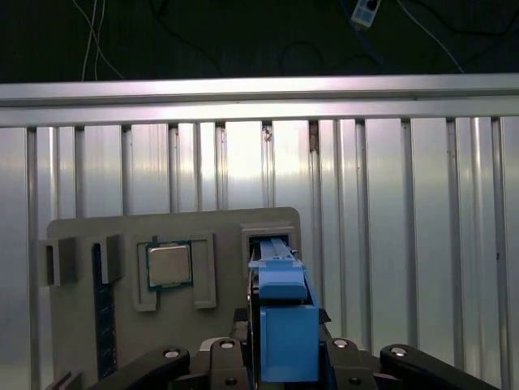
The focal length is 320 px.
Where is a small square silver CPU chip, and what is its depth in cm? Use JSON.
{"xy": [168, 259], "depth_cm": 25.3}
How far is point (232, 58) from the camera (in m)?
1.11
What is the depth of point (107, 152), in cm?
27.3
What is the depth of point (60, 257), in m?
0.24
